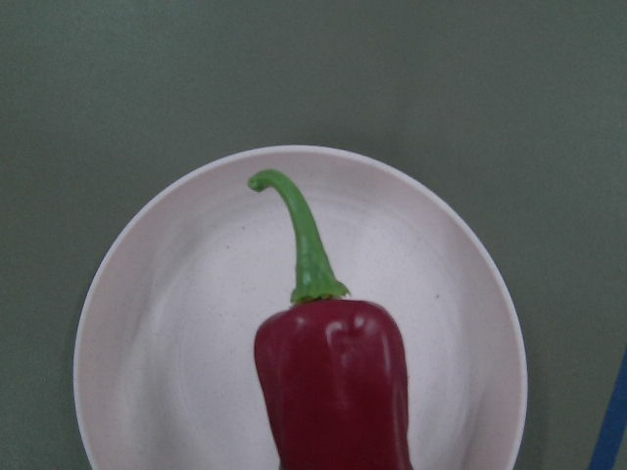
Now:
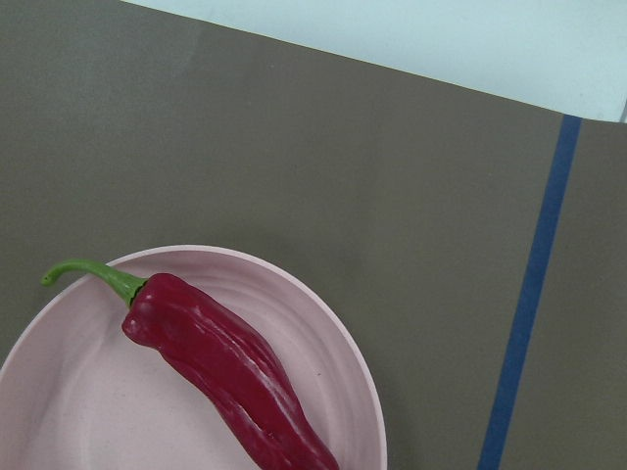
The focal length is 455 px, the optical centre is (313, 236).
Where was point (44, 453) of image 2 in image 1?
[139, 374]
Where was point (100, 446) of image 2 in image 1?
[198, 365]
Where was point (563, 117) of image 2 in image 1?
out of view
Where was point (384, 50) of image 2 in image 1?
out of view
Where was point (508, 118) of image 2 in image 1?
out of view
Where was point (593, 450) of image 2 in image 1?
out of view
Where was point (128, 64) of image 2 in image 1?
out of view
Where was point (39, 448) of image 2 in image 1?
[133, 369]
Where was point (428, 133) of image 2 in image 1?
out of view
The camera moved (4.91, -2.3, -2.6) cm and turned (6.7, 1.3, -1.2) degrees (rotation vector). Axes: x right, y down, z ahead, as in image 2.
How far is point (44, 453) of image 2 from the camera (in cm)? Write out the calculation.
Match in image 1: (139, 374)
Lens distortion: small
With the camera's turn undone = (139, 374) rotated by (-6.7, -1.3, 1.2) degrees = (116, 432)
Parallax in x = 116 − 44 = 72 px
Pixels from centre = 116 − 313 = -197 px
Depth = (focal length × move right − pixels from centre × move ahead) ÷ parallax = (455 × 4.91 − (-197) × (-2.6)) ÷ 72 = (2234.05 − 512.2) ÷ 72 = 1721.85 ÷ 72 = 23.9 cm
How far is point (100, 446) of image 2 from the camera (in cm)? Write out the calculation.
Match in image 1: (198, 365)
Lens distortion: small
With the camera's turn undone = (198, 365) rotated by (-6.7, -1.3, 1.2) degrees = (179, 423)
Parallax in x = 179 − 100 = 79 px
Pixels from centre = 179 − 313 = -134 px
Depth = (focal length × move right − pixels from centre × move ahead) ÷ parallax = (455 × 4.91 − (-134) × (-2.6)) ÷ 79 = (2234.05 − 348.4) ÷ 79 = 1885.65 ÷ 79 = 23.9 cm
